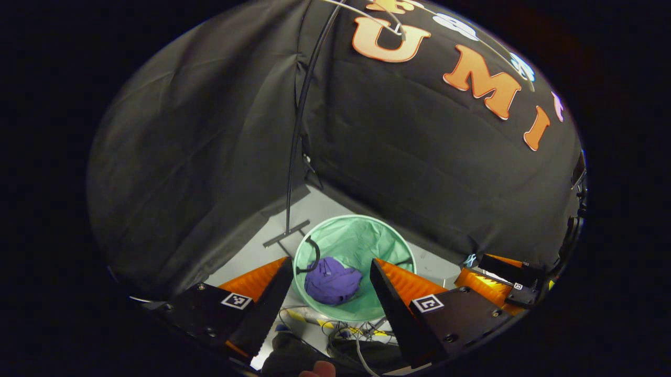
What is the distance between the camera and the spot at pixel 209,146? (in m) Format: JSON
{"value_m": 0.450}
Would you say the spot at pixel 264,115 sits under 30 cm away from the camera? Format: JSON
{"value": false}
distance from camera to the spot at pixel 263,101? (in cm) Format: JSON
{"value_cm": 57.8}
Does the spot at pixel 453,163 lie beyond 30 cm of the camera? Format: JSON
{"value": true}
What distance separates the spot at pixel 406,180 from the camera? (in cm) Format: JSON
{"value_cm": 82.1}
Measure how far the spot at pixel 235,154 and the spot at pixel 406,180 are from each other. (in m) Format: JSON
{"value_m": 0.824}
